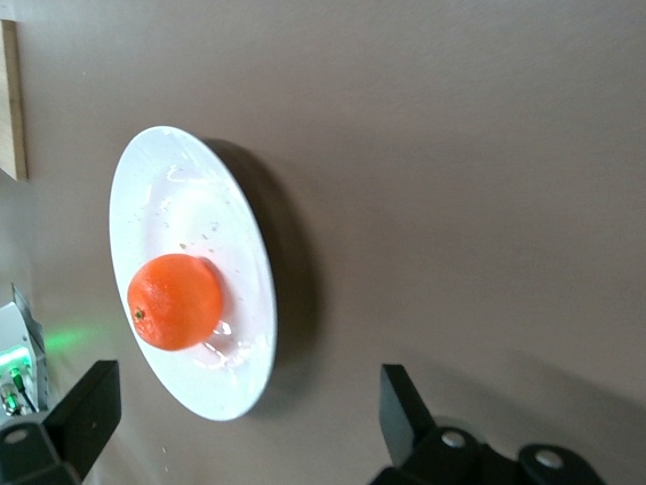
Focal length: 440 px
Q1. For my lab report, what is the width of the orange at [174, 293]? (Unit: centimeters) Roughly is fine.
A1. About 7 centimeters.

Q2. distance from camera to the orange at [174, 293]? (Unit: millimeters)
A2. About 312 millimeters.

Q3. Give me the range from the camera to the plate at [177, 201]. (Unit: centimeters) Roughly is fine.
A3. About 36 centimeters.

